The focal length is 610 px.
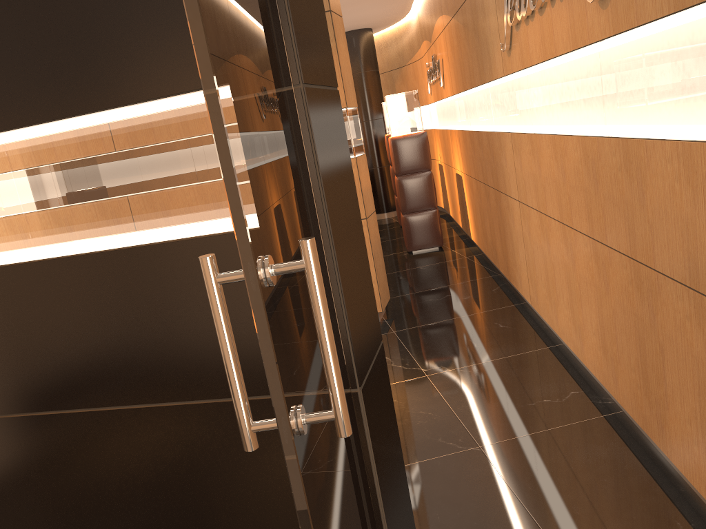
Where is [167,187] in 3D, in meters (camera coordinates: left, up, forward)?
(0.54, 0.22, 1.77)

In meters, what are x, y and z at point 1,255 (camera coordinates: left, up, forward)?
(1.12, 0.03, 1.95)

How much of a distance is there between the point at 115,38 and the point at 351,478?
4.36 ft

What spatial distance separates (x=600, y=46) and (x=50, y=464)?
2.69 m

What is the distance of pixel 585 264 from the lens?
327 cm

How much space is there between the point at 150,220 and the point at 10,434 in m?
0.99

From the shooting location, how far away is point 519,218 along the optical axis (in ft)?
15.4

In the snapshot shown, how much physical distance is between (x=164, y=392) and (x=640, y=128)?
198cm

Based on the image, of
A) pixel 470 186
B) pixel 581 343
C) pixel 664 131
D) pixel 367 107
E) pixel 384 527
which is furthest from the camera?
pixel 367 107

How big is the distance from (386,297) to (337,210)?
12.4 feet

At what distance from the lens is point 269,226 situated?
98cm

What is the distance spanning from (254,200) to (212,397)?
118 cm

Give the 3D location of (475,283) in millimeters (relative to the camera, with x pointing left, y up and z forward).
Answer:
(-1208, -187, 6037)

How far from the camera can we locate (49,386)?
2.04m

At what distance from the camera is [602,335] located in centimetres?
318

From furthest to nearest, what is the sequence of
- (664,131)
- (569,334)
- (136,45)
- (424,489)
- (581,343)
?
(569,334) → (581,343) → (424,489) → (664,131) → (136,45)

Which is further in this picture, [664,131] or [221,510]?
[664,131]

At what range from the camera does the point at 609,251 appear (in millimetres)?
2878

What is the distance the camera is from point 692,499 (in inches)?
97.2

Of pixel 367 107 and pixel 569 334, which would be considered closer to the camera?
pixel 569 334

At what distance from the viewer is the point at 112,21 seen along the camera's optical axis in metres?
1.68

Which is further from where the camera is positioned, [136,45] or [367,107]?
[367,107]

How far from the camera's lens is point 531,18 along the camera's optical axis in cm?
351
